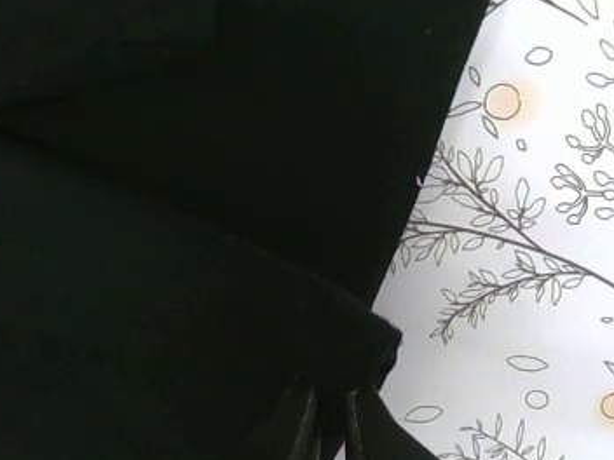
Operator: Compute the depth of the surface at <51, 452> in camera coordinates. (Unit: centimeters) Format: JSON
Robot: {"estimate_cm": 17.1}
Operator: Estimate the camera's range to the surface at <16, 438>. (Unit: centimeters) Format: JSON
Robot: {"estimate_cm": 17.0}
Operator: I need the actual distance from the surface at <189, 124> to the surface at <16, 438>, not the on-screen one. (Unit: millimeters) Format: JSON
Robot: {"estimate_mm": 89}
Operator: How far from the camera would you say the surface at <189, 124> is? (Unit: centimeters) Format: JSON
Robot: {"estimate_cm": 16.6}
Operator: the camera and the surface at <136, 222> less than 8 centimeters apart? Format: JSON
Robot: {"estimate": false}
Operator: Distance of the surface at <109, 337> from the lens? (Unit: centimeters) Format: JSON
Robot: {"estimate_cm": 16.6}
